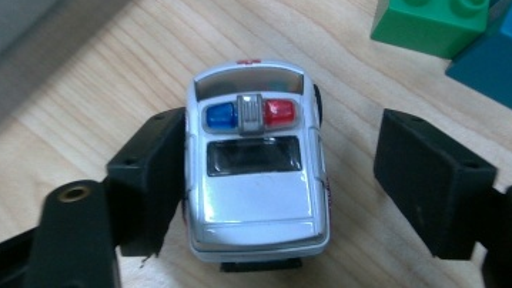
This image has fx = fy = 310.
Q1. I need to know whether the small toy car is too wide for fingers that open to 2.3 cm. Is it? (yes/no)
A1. Yes.

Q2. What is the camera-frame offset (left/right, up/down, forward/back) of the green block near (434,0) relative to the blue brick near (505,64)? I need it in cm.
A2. 1.9 cm to the left, then 2.3 cm up, then 0.6 cm forward.

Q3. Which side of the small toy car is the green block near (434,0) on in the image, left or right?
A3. Right.

